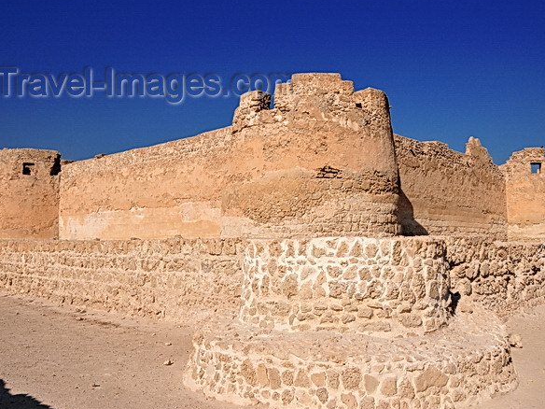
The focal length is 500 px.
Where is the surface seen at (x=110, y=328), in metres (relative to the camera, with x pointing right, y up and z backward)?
(-2.83, -2.16, -8.75)

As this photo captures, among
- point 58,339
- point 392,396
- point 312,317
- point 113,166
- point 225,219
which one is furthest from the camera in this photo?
point 113,166

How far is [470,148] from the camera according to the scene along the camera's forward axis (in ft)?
51.9

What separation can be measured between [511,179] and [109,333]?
14.9m

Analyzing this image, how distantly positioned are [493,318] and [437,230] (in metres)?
7.56

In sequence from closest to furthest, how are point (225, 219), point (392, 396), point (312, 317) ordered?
point (392, 396) → point (312, 317) → point (225, 219)

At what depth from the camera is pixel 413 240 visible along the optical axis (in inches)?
209

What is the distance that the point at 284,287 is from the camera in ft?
18.0

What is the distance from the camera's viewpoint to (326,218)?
8.70 metres

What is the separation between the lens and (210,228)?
1317 cm

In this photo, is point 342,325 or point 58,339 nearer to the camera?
point 342,325

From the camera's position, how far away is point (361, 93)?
31.1ft

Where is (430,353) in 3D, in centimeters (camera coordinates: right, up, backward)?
(149, -141, -476)

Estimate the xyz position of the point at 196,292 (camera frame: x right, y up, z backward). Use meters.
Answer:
(-1.26, -1.46, -8.33)

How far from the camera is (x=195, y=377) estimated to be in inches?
213

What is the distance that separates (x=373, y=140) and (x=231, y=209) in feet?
9.81

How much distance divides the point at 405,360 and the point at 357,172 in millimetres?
4929

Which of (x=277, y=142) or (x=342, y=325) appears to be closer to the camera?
(x=342, y=325)

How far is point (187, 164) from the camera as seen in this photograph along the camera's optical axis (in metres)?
13.9

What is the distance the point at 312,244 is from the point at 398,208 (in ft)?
16.5

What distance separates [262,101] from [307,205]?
226 centimetres

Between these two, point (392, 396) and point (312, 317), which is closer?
point (392, 396)

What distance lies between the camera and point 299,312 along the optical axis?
5.36 metres
